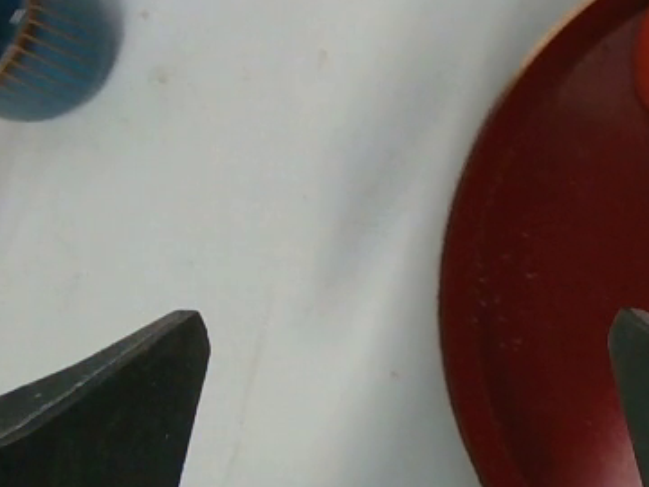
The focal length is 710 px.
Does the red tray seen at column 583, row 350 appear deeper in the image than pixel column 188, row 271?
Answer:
no
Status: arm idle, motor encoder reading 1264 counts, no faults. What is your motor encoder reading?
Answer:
1264 counts
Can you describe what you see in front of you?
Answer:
I'm looking down at a whitish surface with a few small marks on it. A round, dark red plate or tray is partly in view on the right, with a bit of something brighter red at its edge, and part of a blue, rounded object sits in the top left corner. The dark fingers of my gripper reach in from the lower left and the right.
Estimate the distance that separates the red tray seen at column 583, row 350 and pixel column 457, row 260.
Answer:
approx. 2.5 inches
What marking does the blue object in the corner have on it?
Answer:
Thin orange-brown lines
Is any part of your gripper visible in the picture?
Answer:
Yes, the dark tips of my gripper show at the lower left and right edges.
